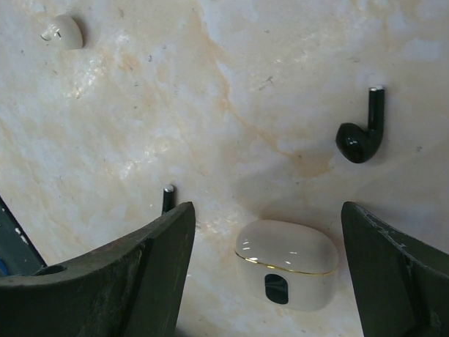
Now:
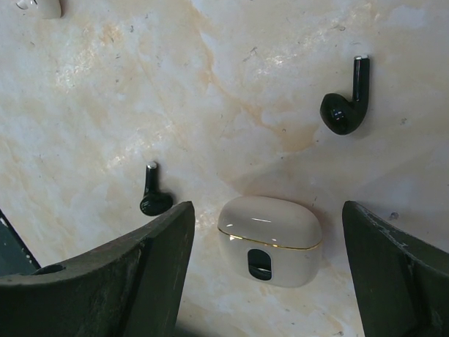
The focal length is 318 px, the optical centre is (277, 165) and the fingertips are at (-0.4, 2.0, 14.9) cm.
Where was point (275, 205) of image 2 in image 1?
[291, 230]
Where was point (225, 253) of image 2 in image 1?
[242, 275]
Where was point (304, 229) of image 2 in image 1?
[320, 254]
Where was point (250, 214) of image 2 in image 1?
[266, 238]
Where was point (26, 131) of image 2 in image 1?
[47, 154]
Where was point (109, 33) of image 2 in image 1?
[128, 62]
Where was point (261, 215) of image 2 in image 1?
[277, 239]
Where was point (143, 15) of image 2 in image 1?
[162, 45]
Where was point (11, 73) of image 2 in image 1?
[34, 99]
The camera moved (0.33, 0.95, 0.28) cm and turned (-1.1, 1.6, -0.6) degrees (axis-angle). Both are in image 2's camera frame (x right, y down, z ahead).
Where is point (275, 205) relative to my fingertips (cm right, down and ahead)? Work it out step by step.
Match in image 1: (291, 230)
Lens distortion: small
Without the rotation = (291, 230) rotated by (1.1, -1.6, 0.6) degrees = (281, 224)
Parallax in y = 224 - 205 = 19 px
Pixels from centre = 224 - 165 = 59 px
Depth = (focal length * move down - pixels from centre * move ahead) / parallax = (318 * 0.95 - 59 * 0.28) / 19 = (302.1 - 16.52) / 19 = 285.58 / 19 = 15.0 cm
Right of the camera = (x - centre x) * depth / focal length = (275 - 277) * 15.0 / 318 = -0.1 cm
Down from the camera = (y - centre y) * depth / focal length = (205 - 165) * 15.0 / 318 = 1.9 cm
From the fingertips = (right, down, depth) - fingertips = (-0.1, 1.9, 15.0) - (-0.4, 2.0, 14.9) = (0.3, -0.1, 0.1) cm
Between the fingers? yes
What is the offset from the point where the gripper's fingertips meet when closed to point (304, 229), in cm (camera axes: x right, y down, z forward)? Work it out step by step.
Match in image 1: (320, 254)
Lens distortion: small
Without the rotation = (320, 254) rotated by (1.1, -1.6, 0.6) degrees = (310, 248)
Parallax in y = 248 - 229 = 19 px
Pixels from centre = 248 - 165 = 83 px
Depth = (focal length * move down - pixels from centre * move ahead) / parallax = (318 * 0.95 - 83 * 0.28) / 19 = (302.1 - 23.24) / 19 = 278.86 / 19 = 14.7 cm
Right of the camera = (x - centre x) * depth / focal length = (304 - 277) * 14.7 / 318 = 1.2 cm
Down from the camera = (y - centre y) * depth / focal length = (229 - 165) * 14.7 / 318 = 3.0 cm
From the fingertips = (right, down, depth) - fingertips = (1.2, 3.0, 14.7) - (-0.4, 2.0, 14.9) = (1.6, 1.0, -0.2) cm
Between the fingers? yes
